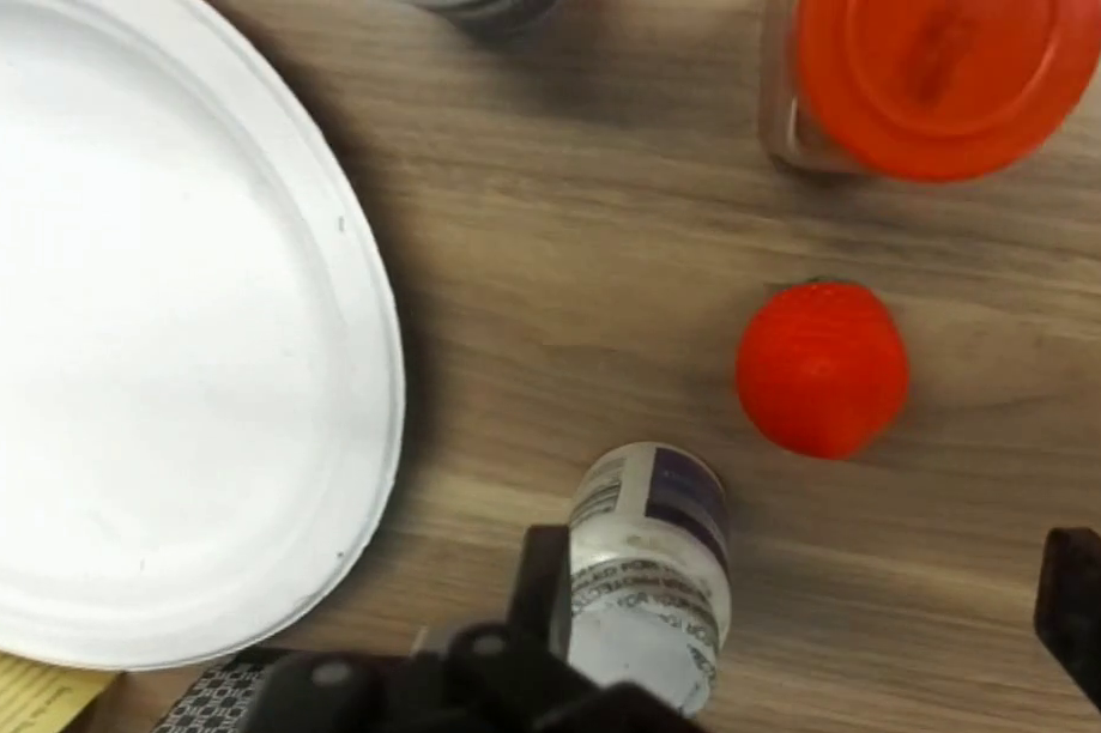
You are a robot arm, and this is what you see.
[INFO] the strawberry width: 1.7 inches.
[INFO] more distant: the white plate or the strawberry: The white plate.
[INFO] sensor-to-purple-labelled bottle distance: 7.6 inches.
